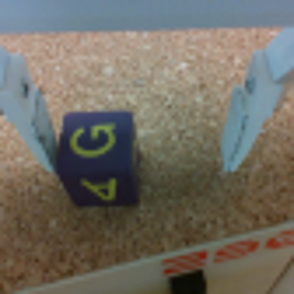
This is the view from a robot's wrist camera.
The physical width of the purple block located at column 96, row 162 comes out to 3.5 centimetres.
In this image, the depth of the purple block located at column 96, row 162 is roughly 16.4 centimetres.
